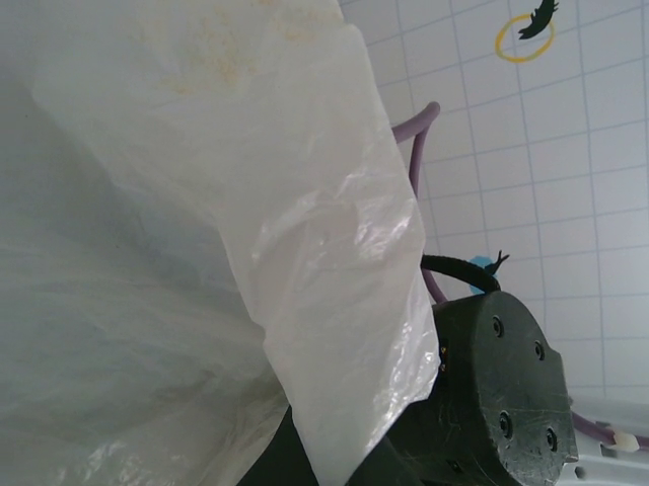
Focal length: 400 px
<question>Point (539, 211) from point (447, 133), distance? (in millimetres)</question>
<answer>200 millimetres</answer>
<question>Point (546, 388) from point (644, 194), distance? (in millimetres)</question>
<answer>640 millimetres</answer>
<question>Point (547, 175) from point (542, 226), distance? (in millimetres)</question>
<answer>84 millimetres</answer>
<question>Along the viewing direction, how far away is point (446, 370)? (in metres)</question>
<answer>0.106 metres</answer>
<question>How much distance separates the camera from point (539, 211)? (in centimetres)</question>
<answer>65.3 centimetres</answer>
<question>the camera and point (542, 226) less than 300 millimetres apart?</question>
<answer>No</answer>
